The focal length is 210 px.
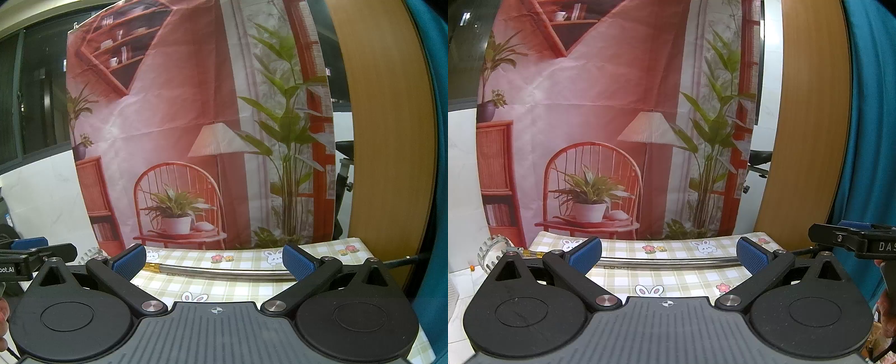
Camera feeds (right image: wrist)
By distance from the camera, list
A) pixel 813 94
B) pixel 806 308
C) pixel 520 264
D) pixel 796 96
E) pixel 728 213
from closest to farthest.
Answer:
pixel 806 308 < pixel 520 264 < pixel 813 94 < pixel 796 96 < pixel 728 213

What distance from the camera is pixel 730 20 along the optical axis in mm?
707

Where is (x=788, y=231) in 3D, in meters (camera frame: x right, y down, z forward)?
(0.520, 0.182, 0.787)

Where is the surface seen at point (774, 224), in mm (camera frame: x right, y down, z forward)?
(470, 156, 832)

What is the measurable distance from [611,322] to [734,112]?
949 mm

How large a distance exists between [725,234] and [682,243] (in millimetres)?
393

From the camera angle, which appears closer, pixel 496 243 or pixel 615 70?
pixel 496 243

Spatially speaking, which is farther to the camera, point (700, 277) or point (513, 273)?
point (700, 277)

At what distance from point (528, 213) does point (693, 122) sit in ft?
2.62

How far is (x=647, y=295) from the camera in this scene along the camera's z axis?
1.579 ft

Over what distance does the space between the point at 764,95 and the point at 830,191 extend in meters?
0.95

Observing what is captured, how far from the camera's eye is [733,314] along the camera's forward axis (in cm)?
5.3

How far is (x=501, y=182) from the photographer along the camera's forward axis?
2.171 ft

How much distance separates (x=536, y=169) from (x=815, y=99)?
1.14 metres

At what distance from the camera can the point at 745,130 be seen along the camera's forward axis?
2.969ft

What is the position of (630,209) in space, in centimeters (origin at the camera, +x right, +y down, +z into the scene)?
(-16.3, 8.6, 87.9)

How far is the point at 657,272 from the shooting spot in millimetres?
574

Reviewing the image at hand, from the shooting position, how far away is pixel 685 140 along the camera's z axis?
84.4cm

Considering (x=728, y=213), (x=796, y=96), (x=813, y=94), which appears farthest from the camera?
(x=728, y=213)

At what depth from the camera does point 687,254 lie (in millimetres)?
680

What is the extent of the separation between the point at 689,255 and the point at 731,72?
780mm

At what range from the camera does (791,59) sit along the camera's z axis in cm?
64.4
